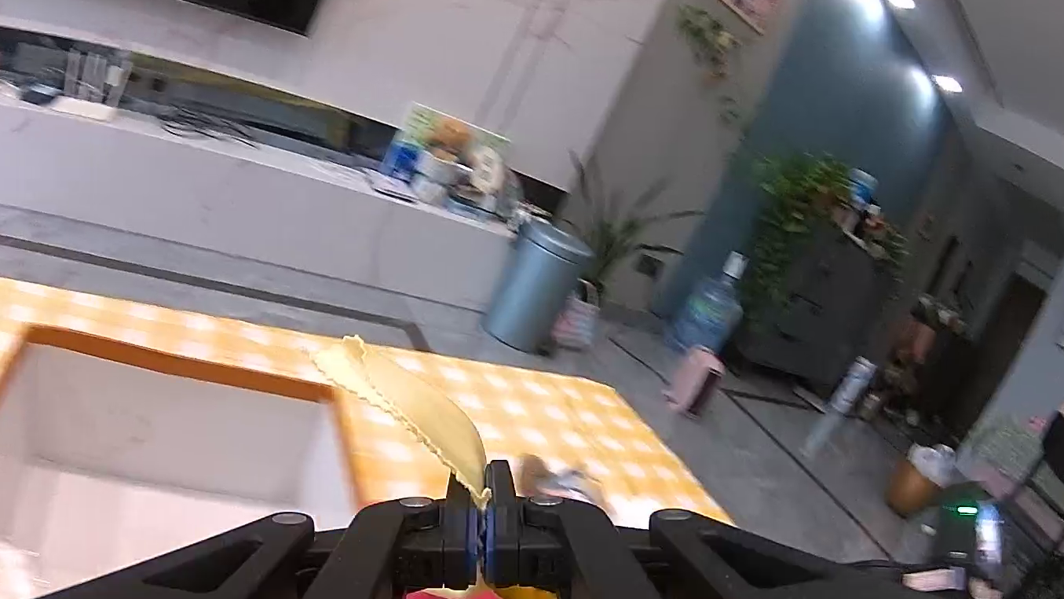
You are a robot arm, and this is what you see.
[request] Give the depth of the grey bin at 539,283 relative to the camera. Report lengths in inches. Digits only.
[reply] 79.0
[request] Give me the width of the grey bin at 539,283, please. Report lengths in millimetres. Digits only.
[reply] 247
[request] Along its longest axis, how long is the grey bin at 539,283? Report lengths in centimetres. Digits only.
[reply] 44.4
